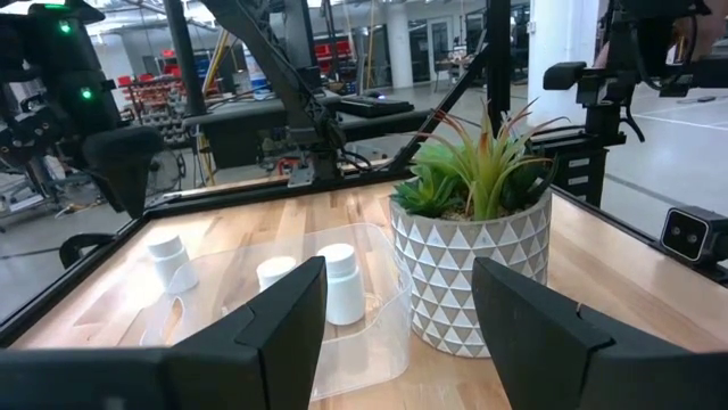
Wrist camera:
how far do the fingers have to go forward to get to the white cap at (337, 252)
22.5 centimetres forward.
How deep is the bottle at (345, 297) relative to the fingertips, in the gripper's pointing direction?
Estimated 21.4 centimetres.
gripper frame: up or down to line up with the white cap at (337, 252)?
It's down.
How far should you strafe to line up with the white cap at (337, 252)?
Approximately 4.0 centimetres left.
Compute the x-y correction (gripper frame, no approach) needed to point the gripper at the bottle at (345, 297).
Slide 3.2 centimetres left and 15.1 centimetres down.
